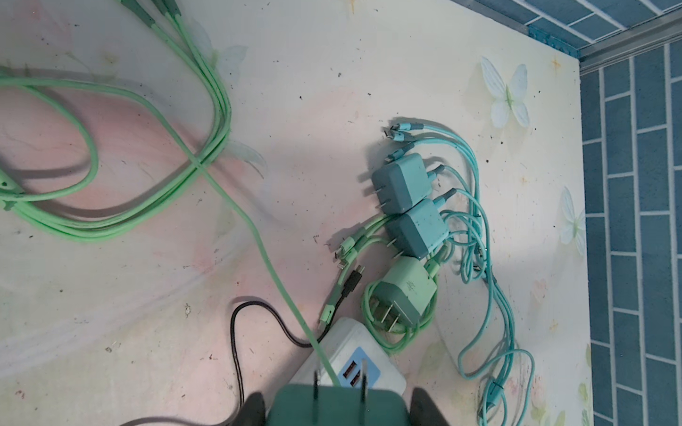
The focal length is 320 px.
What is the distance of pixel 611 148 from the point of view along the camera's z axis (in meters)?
0.56

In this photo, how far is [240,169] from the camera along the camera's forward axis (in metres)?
0.24

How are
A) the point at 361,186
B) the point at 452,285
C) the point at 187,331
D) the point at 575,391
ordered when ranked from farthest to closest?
the point at 575,391
the point at 452,285
the point at 361,186
the point at 187,331

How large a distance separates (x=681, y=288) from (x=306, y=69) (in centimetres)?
63.0

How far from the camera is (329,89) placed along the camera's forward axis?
28.1cm

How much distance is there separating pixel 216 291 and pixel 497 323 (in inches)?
13.53

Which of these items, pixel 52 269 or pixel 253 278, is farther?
pixel 253 278

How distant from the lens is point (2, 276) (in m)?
0.17

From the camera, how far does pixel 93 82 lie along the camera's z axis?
7.57 inches

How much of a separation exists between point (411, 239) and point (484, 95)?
8.85 inches

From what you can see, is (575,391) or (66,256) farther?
(575,391)

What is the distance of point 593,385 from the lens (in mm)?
588

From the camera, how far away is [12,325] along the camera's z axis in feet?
0.55

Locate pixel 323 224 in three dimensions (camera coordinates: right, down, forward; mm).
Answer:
(-16, 10, 272)

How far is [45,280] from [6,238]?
0.093 feet

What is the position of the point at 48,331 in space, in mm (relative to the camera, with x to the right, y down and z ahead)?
(-167, 63, 175)

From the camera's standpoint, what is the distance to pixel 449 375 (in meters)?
0.35

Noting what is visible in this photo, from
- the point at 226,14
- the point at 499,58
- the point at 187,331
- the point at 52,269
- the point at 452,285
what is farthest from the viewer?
the point at 499,58

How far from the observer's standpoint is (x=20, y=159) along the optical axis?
0.568 feet

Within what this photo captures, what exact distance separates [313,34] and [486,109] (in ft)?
0.80

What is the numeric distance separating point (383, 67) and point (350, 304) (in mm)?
215

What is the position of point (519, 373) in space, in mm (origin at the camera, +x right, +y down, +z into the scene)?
(236, 200, 420)

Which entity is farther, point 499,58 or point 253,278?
point 499,58
